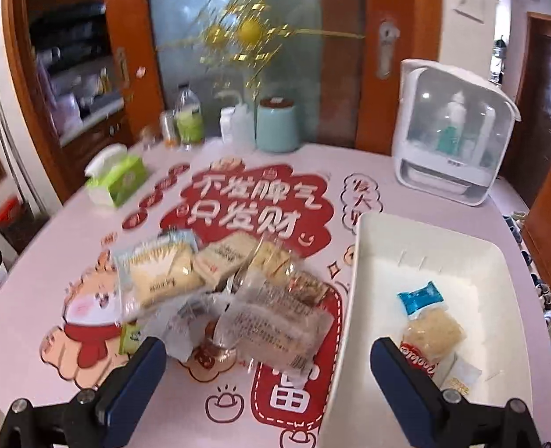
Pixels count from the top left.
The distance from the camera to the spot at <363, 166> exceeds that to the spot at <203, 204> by 12cm.
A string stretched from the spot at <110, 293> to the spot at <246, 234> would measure 25cm.
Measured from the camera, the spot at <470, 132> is 45cm away.
